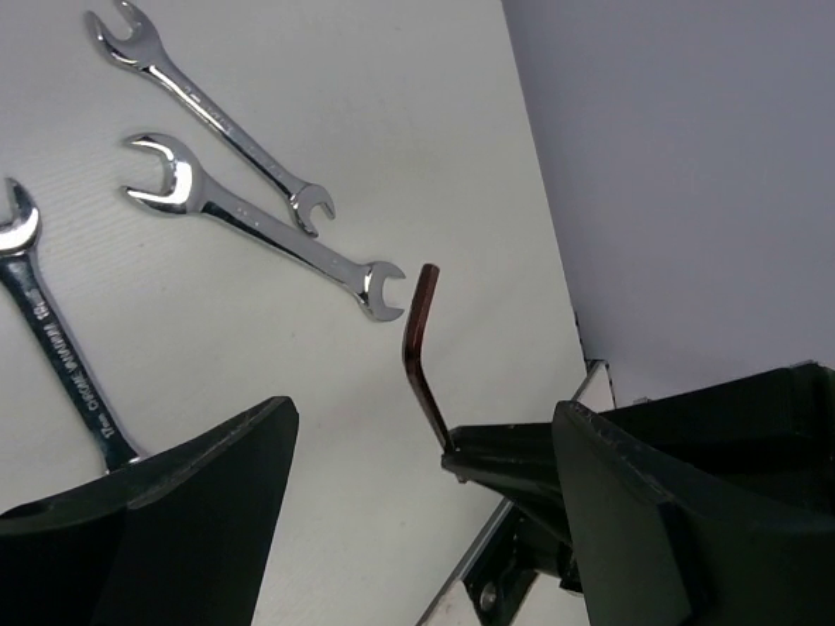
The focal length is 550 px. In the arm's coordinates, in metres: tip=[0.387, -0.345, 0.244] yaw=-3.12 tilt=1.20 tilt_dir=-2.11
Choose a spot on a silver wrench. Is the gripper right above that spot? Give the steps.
Silver wrench: at (20, 275)
Spot straight below the gripper: (95, 385)
Offset right in the image ≈ -0.032 m
Offset up in the image ≈ 0.051 m
Image right, in the arm's axes = (cos(yaw), sin(yaw)) = (cos(-3.12), sin(-3.12)) = (-1.000, -0.022)
Image up, in the arm's axes = (-sin(yaw), cos(yaw)) = (0.022, -1.000)
Move = offset right × image right + offset up × image up = -0.032 × (-1.000, -0.022) + 0.051 × (0.022, -1.000) = (0.033, -0.050) m
Goal = tip + move = (0.387, -0.345) + (0.033, -0.050) = (0.420, -0.395) m
Distance to move = √(0.033² + (-0.050)²) = 0.060 m
Lined up (within 0.02 m)? 0.060 ≥ 0.02, so no
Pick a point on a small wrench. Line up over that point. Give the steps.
Small wrench: at (143, 55)
Spot straight below the gripper: (95, 385)
Offset right in the image ≈ 0.016 m
Offset up in the image ≈ 0.172 m
Image right, in the arm's axes = (cos(yaw), sin(yaw)) = (cos(-3.12), sin(-3.12)) = (-1.000, -0.022)
Image up, in the arm's axes = (-sin(yaw), cos(yaw)) = (0.022, -1.000)
Move = offset right × image right + offset up × image up = 0.016 × (-1.000, -0.022) + 0.172 × (0.022, -1.000) = (-0.012, -0.172) m
Goal = tip + move = (0.387, -0.345) + (-0.012, -0.172) = (0.375, -0.517) m
Distance to move = √((-0.012)² + (-0.172)²) = 0.172 m
Lined up before the move (within 0.02 m)? 0.172 ≥ 0.02, so no
